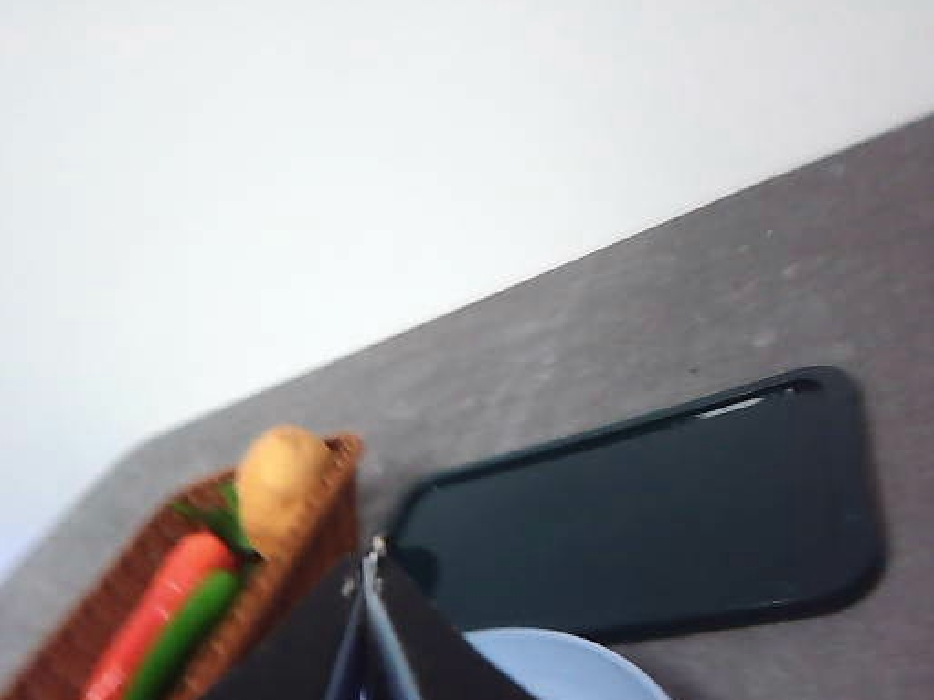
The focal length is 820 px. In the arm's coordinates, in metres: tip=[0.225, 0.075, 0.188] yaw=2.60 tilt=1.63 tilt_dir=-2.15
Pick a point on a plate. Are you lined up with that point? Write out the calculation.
Plate: pixel (587, 686)
Going straight down, the gripper lands: below the image
Gap right in the image ≈ 0.014 m
Gap up in the image ≈ 0.159 m
Image right, in the arm's axes = (cos(yaw), sin(yaw)) = (cos(2.60), sin(2.60)) = (-0.857, 0.516)
Image up, in the arm's axes = (-sin(yaw), cos(yaw)) = (-0.516, -0.857)
Move = gap right × image right + gap up × image up = 0.014 × (-0.857, 0.516) + 0.159 × (-0.516, -0.857) = (-0.094, -0.129) m
New position = tip + move = (0.225, 0.075) + (-0.094, -0.129) = (0.131, -0.054) m
Distance to move = √((-0.094)² + (-0.129)²) = 0.160 m
Lined up (within 0.02 m)? 0.160 ≥ 0.02, so no
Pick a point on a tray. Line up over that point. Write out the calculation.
Tray: pixel (644, 521)
Going straight down, the gripper lands: below the image
Gap right in the image ≈ 0.070 m
Gap up in the image ≈ 0.245 m
Image right, in the arm's axes = (cos(yaw), sin(yaw)) = (cos(2.60), sin(2.60)) = (-0.857, 0.516)
Image up, in the arm's axes = (-sin(yaw), cos(yaw)) = (-0.516, -0.857)
Move = gap right × image right + gap up × image up = 0.070 × (-0.857, 0.516) + 0.245 × (-0.516, -0.857) = (-0.186, -0.174) m
New position = tip + move = (0.225, 0.075) + (-0.186, -0.174) = (0.039, -0.099) m
Distance to move = √((-0.186)² + (-0.174)²) = 0.255 m
Lined up to begin with (within 0.02 m)? 0.255 ≥ 0.02, so no
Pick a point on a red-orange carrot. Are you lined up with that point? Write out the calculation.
Red-orange carrot: pixel (148, 622)
Going straight down, the gripper lands: below the image
Gap right in the image ≈ -0.215 m
Gap up in the image ≈ 0.343 m
Image right, in the arm's axes = (cos(yaw), sin(yaw)) = (cos(2.60), sin(2.60)) = (-0.857, 0.516)
Image up, in the arm's axes = (-sin(yaw), cos(yaw)) = (-0.516, -0.857)
Move = gap right × image right + gap up × image up = -0.215 × (-0.857, 0.516) + 0.343 × (-0.516, -0.857) = (0.007, -0.405) m
New position = tip + move = (0.225, 0.075) + (0.007, -0.405) = (0.232, -0.330) m
Distance to move = √(0.007² + (-0.405)²) = 0.405 m
Lined up (within 0.02 m)? 0.405 ≥ 0.02, so no
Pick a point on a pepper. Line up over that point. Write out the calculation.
Pepper: pixel (178, 646)
Going straight down, the gripper lands: below the image
Gap right in the image ≈ -0.188 m
Gap up in the image ≈ 0.306 m
Image right, in the arm's axes = (cos(yaw), sin(yaw)) = (cos(2.60), sin(2.60)) = (-0.857, 0.516)
Image up, in the arm's axes = (-sin(yaw), cos(yaw)) = (-0.516, -0.857)
Move = gap right × image right + gap up × image up = -0.188 × (-0.857, 0.516) + 0.306 × (-0.516, -0.857) = (0.003, -0.359) m
New position = tip + move = (0.225, 0.075) + (0.003, -0.359) = (0.228, -0.284) m
Distance to move = √(0.003² + (-0.359)²) = 0.359 m
Lined up to begin with (within 0.02 m)? 0.359 ≥ 0.02, so no
